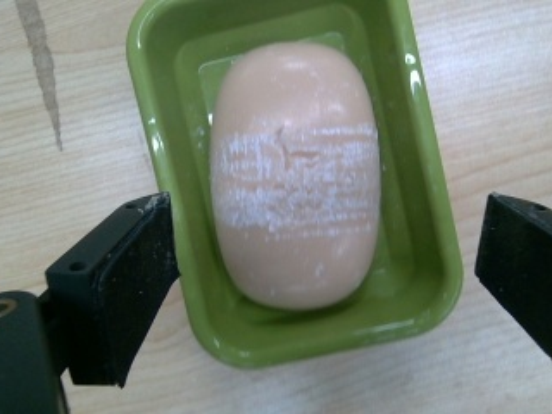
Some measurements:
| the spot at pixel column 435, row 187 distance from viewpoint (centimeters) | 11.7 |
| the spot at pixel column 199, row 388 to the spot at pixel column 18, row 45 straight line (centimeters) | 16.6 |
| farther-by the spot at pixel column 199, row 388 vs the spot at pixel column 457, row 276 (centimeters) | 4.4 |
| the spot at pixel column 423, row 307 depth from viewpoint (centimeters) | 12.1 |
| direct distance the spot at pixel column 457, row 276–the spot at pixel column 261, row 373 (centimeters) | 9.1 |
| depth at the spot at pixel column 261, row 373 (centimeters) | 16.0 |
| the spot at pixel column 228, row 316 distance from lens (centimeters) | 13.4 |
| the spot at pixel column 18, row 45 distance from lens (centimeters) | 16.1 |
